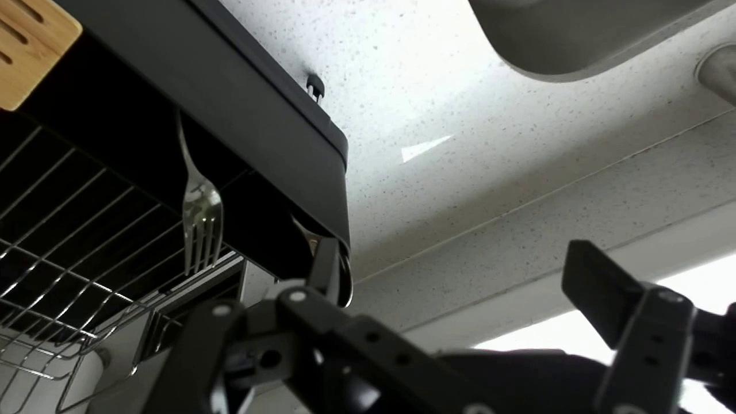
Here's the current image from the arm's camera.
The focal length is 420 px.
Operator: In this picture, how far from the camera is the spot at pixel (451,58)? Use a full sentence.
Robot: In this image, the depth of the spot at pixel (451,58) is roughly 0.397 metres.
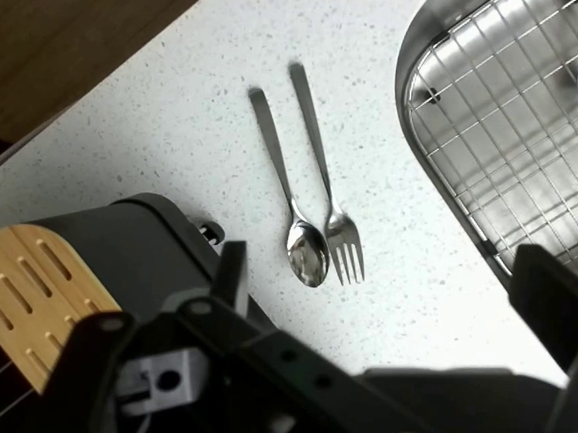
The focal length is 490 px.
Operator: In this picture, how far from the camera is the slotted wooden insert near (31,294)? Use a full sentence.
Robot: In this image, the depth of the slotted wooden insert near (31,294) is roughly 0.228 metres.
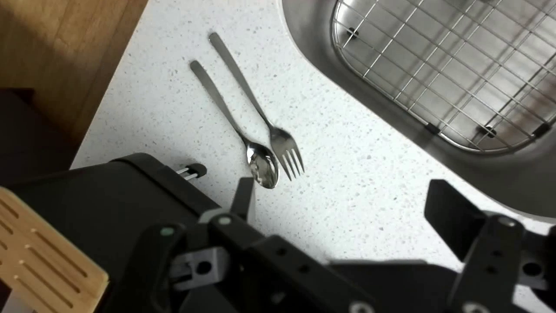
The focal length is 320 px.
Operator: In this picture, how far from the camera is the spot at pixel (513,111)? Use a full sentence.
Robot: In this image, the depth of the spot at pixel (513,111) is roughly 0.474 metres.
